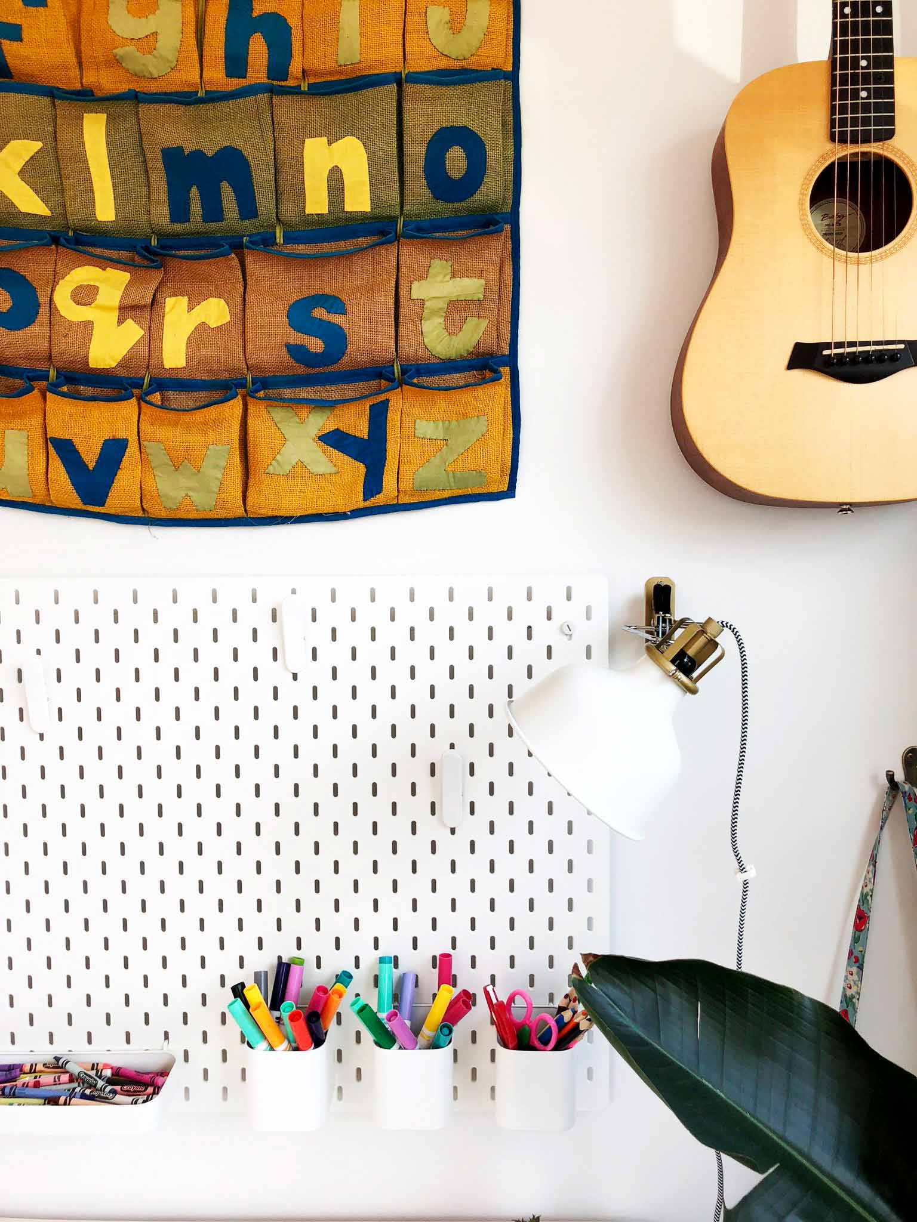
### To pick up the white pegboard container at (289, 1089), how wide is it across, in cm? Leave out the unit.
8.8

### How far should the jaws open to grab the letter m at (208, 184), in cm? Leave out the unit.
8.8

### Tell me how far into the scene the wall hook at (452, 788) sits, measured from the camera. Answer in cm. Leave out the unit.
109.9

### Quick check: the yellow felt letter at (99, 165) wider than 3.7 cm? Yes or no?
no

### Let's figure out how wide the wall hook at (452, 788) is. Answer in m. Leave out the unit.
0.022

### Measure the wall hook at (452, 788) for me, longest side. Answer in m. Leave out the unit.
0.076

